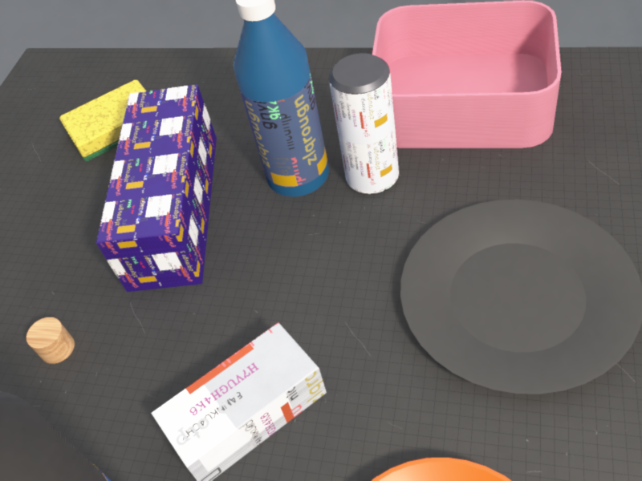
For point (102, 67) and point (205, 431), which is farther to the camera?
point (102, 67)

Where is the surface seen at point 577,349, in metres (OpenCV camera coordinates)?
(0.199, 0.085, 0.552)

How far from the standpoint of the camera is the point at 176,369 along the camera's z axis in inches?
23.80

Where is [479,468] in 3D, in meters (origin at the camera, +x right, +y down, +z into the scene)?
(0.110, 0.158, 0.490)

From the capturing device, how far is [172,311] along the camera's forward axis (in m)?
0.64

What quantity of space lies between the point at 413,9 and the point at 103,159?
37.9 cm

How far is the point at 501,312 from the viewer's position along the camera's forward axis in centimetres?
58.9

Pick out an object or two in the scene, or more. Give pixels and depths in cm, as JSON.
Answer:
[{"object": "sponge", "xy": [99, 121], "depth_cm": 78.9}, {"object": "can", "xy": [365, 122], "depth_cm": 62.0}]

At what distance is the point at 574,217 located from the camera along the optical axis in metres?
0.62

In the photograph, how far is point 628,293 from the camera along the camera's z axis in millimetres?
572

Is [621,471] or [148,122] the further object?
[148,122]

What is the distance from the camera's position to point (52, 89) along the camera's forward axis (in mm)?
884

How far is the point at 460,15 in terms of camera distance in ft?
2.51

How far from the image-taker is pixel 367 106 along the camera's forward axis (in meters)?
0.61

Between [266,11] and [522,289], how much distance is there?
12.32 inches

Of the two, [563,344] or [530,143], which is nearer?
[563,344]

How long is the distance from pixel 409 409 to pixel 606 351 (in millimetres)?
157

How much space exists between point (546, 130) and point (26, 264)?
53.3cm
